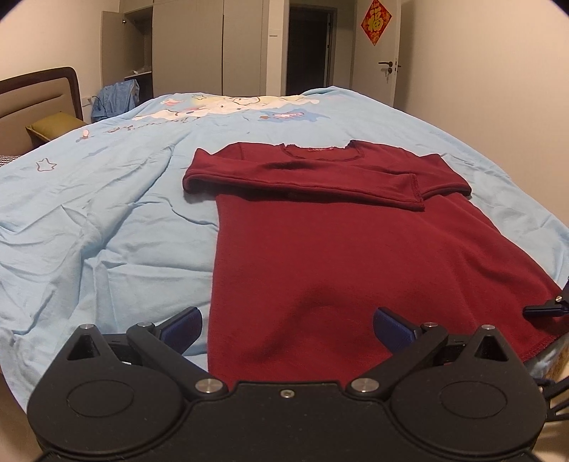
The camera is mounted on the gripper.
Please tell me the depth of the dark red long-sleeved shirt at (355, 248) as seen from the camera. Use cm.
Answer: Maybe 25.7 cm.
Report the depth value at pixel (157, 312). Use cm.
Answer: Its depth is about 19.4 cm.
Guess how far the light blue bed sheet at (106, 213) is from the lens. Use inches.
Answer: Depth: 10.4 in.
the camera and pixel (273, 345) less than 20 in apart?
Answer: Yep.
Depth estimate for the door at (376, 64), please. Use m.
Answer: It's roughly 2.018 m from the lens.
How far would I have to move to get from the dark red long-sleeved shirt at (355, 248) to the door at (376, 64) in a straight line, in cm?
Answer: The distance is about 259.1 cm.
